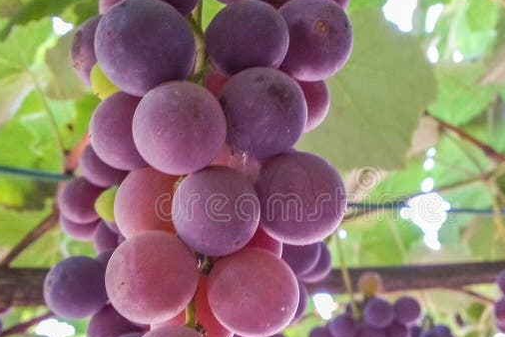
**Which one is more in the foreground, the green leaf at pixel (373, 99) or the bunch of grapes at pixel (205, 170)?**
The bunch of grapes, it seems.

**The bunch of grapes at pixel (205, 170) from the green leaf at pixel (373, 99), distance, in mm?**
Straight line: 205 mm.

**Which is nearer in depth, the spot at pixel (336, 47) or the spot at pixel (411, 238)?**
The spot at pixel (336, 47) is nearer the lens.

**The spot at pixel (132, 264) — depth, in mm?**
198 mm from the camera.

